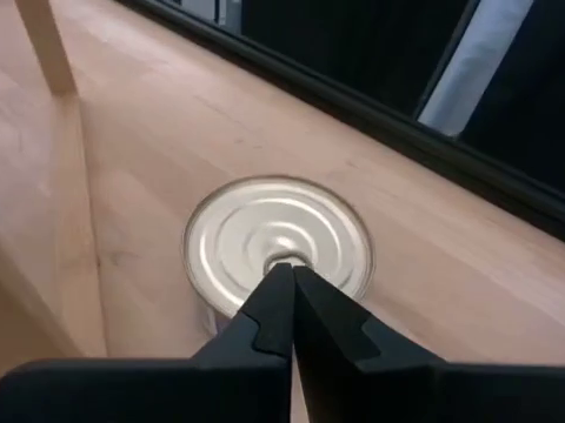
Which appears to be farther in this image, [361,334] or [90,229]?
[90,229]

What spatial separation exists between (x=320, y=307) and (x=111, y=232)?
173 mm

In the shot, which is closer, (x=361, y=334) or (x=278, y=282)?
(x=361, y=334)

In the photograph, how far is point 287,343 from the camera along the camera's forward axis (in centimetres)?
6.4

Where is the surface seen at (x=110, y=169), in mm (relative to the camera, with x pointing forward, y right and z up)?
(248, -115, 28)

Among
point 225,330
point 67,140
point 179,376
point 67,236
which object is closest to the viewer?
point 179,376

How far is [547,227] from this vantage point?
0.26m

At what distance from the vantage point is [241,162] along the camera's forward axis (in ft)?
0.88

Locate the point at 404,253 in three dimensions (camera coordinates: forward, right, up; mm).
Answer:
(231, 72, -25)

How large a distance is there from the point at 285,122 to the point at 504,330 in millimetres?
200

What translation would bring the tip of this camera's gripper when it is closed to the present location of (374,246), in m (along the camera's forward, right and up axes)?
(0.124, 0.051, -0.002)

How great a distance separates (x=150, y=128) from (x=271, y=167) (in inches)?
3.82

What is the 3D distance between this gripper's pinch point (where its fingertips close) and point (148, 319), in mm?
108

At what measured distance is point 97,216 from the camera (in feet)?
0.72

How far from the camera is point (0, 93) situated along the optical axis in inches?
11.30

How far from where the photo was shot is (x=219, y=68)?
13.63 inches

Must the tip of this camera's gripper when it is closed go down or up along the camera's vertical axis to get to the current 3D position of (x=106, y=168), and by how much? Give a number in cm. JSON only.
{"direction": "up", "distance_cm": 4.8}

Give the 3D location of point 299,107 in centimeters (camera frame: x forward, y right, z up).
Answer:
(32.0, 1.4, 8.7)

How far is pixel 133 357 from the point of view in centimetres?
17.6

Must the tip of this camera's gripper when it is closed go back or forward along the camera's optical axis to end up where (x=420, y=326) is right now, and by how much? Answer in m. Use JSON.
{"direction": "forward", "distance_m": 0.090}

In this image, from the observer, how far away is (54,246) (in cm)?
20.4

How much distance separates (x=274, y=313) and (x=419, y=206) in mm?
208

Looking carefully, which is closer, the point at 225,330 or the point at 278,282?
the point at 225,330

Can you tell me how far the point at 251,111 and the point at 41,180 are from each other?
0.16m

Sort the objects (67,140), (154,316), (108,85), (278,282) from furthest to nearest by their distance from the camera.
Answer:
(108,85)
(67,140)
(154,316)
(278,282)

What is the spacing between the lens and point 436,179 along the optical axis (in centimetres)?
28.0

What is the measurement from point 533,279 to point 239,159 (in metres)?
0.20
